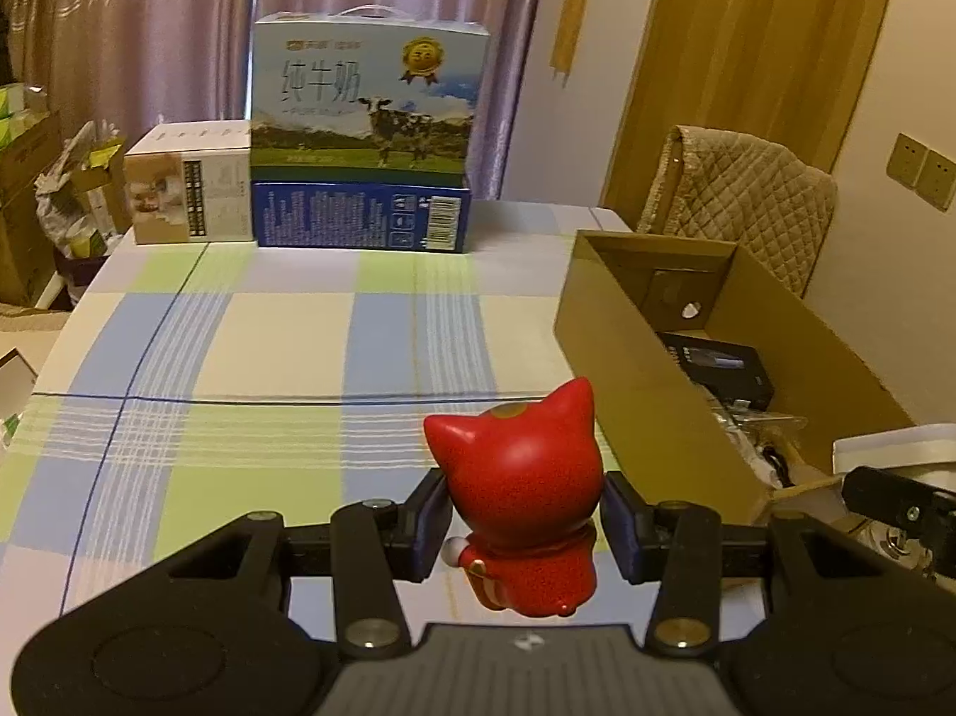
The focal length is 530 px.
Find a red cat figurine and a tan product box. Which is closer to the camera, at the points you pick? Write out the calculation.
Red cat figurine: pixel (521, 468), depth ≈ 12.3 cm
Tan product box: pixel (186, 174), depth ≈ 51.9 cm
Compare the depths: 12.3 < 51.9
Closer to the camera: red cat figurine
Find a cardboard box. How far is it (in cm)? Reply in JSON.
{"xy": [356, 216], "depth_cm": 60.9}
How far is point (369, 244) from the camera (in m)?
0.636
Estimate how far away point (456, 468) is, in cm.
13.0
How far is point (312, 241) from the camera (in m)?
0.615
